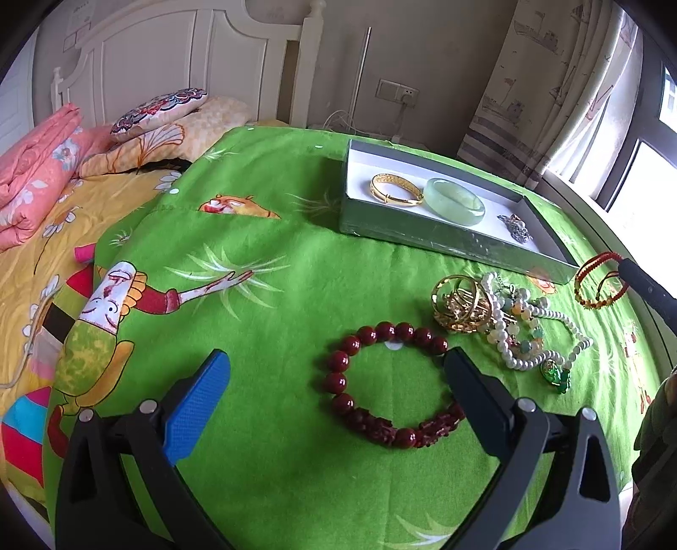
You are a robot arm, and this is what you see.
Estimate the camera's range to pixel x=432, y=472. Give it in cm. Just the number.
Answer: 9.8
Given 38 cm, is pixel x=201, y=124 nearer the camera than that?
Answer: No.
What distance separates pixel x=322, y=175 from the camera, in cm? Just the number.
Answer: 27.6
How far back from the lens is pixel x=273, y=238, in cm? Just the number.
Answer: 18.9
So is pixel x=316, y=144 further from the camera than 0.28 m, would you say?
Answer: Yes.
